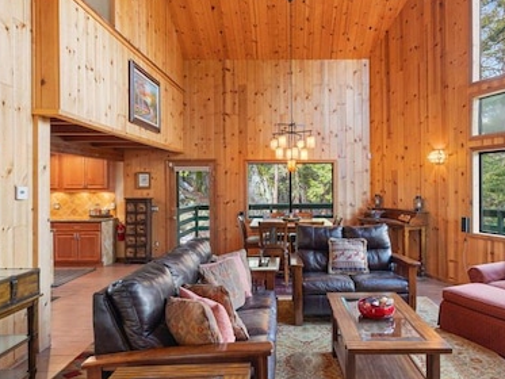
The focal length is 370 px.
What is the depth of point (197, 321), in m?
2.041
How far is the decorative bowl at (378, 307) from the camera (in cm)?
278.9
